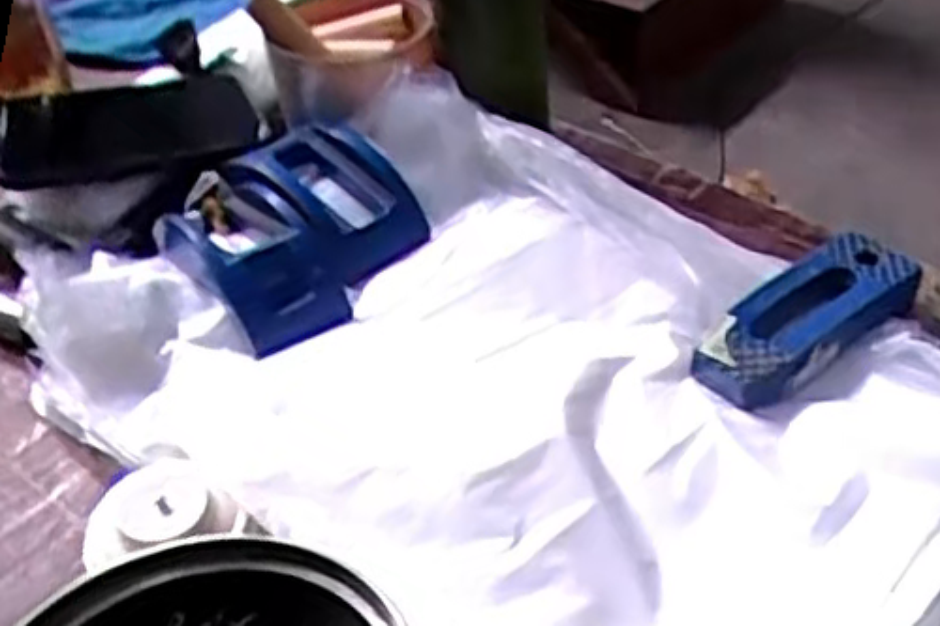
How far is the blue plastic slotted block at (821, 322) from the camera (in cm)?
59.7
